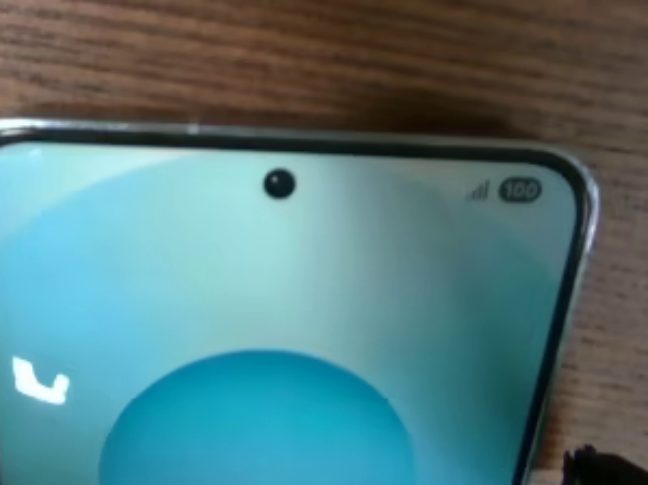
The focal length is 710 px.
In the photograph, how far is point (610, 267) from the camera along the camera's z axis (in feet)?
0.316

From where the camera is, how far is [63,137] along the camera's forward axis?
0.254 ft

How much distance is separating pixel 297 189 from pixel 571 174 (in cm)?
3.3

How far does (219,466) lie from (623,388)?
0.058 meters

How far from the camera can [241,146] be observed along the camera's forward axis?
8.0 centimetres

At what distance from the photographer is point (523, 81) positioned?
0.085 metres

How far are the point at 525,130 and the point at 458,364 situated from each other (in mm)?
30

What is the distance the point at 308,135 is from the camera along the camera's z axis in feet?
0.271

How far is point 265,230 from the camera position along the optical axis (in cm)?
8.2

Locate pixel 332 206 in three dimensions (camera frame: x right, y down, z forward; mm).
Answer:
(1, -4, 83)

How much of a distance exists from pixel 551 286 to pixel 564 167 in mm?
15

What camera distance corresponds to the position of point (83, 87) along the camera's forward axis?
7.8 centimetres

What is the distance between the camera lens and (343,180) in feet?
0.268

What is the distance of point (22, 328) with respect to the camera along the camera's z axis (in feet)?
0.273

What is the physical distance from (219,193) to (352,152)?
0.016 metres

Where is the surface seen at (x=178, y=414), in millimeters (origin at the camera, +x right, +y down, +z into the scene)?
(-19, 22, 90)

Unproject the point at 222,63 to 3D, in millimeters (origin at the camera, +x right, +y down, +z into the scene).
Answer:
(-12, -20, 79)

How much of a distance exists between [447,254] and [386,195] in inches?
0.43
